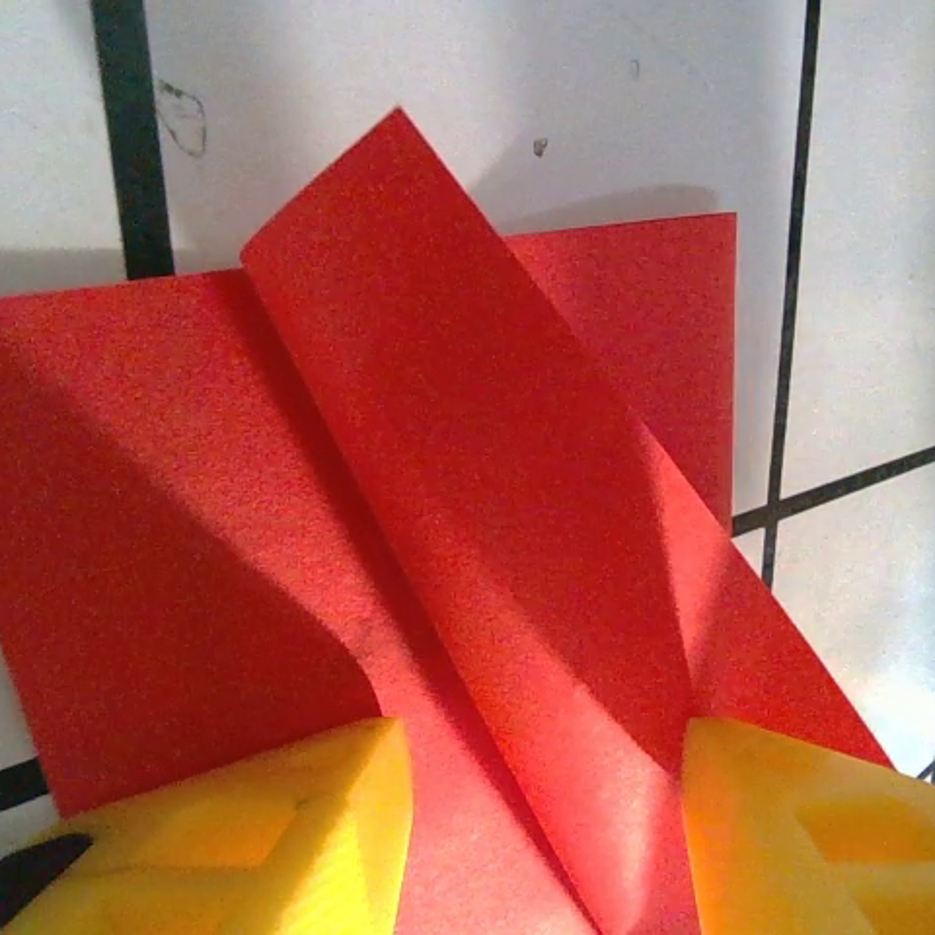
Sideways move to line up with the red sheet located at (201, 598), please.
left by 3.2 centimeters
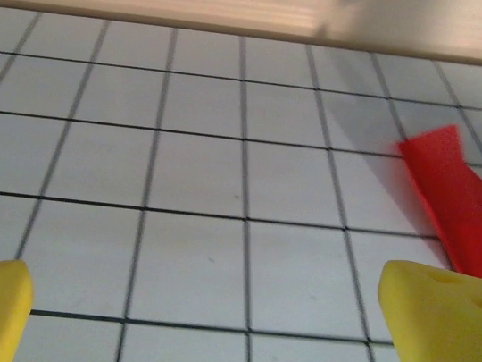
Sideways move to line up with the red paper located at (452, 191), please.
right by 25.6 centimeters
